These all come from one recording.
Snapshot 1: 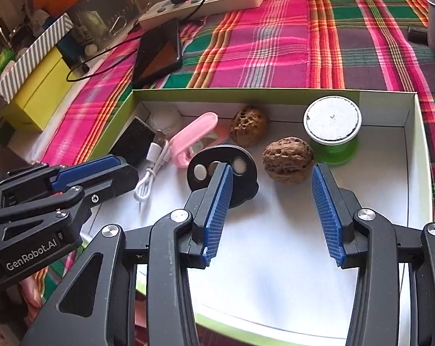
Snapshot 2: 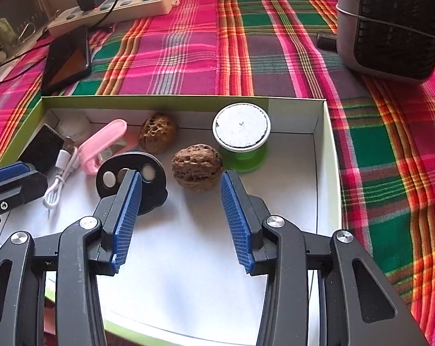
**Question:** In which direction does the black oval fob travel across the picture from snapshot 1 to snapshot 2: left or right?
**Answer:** Left.

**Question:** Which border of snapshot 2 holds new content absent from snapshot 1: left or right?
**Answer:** Right.

